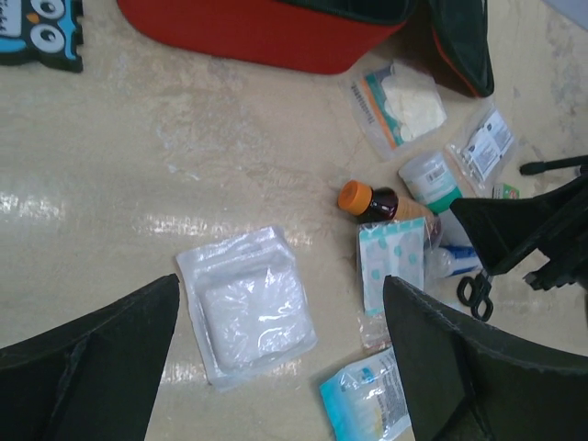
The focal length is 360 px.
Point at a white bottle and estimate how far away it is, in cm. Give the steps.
Position in the image: (444, 261)
Opposite edges: (448, 246), (455, 275)
Apparent size = √((455 − 448)² + (275 − 246)²) = 30 px
True size ≈ 3.1 cm
Distance from the camera = focal length × true size ÷ apparent size = 360 × 3.1 ÷ 30 = 37.2 cm
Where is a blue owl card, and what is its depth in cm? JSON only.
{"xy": [39, 29], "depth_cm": 22.7}
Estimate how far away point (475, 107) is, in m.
0.457
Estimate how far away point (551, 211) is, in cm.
24.5
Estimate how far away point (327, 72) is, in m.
0.341
